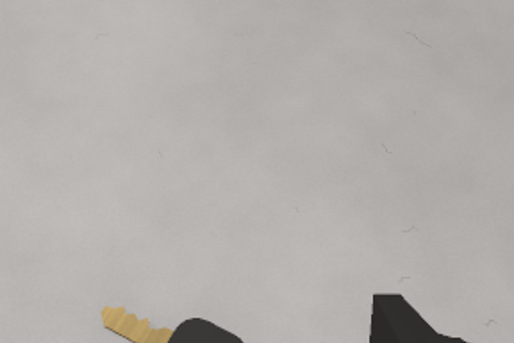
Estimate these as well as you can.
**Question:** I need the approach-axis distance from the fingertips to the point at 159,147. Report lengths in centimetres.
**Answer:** Looks like 13.1 centimetres.

